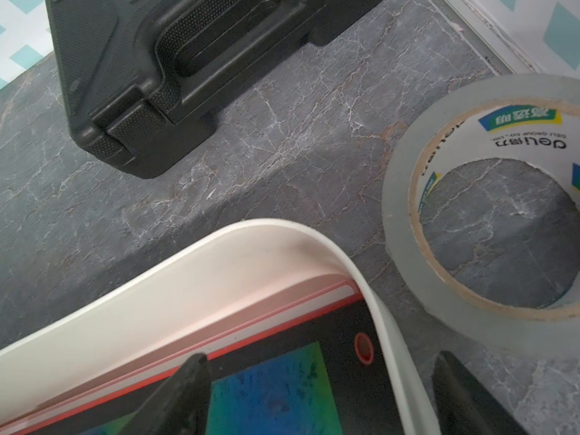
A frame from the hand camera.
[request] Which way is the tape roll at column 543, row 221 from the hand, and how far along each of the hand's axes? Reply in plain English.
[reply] Expressed in the hand's own frame, the displacement to the tape roll at column 543, row 221 is 4.3 inches right, 0.5 inches up and 2.8 inches forward.
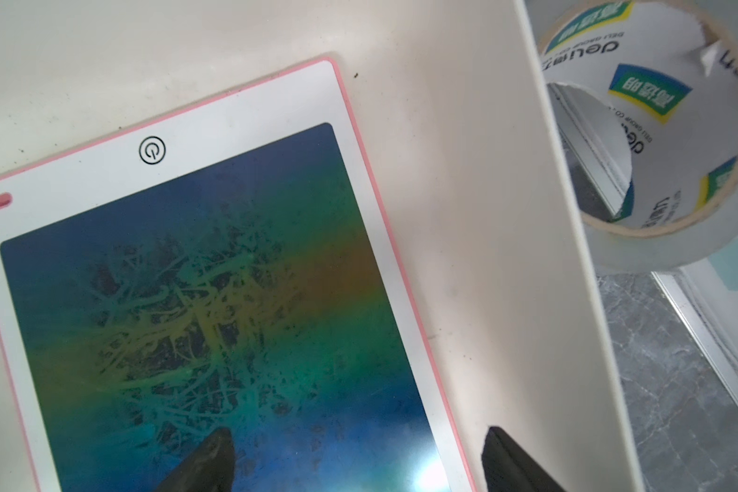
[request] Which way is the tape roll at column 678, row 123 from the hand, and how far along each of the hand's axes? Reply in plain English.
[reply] Expressed in the hand's own frame, the displacement to the tape roll at column 678, row 123 is 5.2 inches right, 3.2 inches up and 3.3 inches forward.
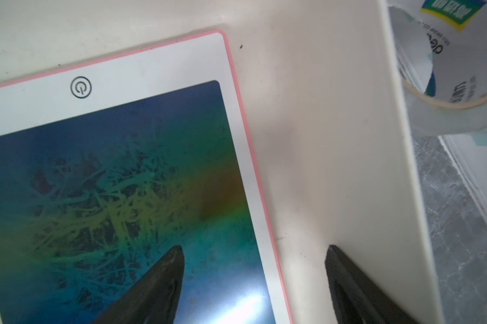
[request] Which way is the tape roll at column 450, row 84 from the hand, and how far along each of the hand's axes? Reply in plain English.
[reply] Expressed in the hand's own frame, the displacement to the tape roll at column 450, row 84 is 4.9 inches right, 2.9 inches up and 2.4 inches forward.
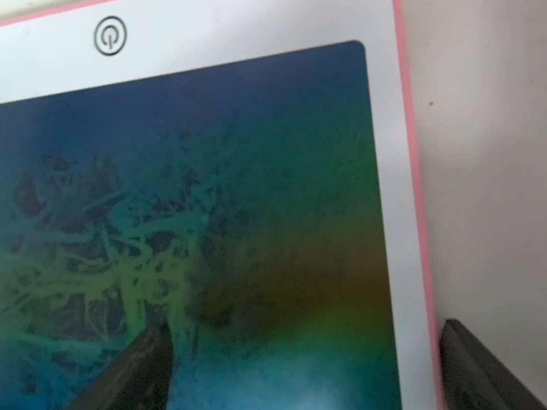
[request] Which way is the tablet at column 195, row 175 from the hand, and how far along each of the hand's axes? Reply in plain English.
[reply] Expressed in the hand's own frame, the displacement to the tablet at column 195, row 175 is 1.4 inches left, 1.4 inches up and 1.1 inches forward.
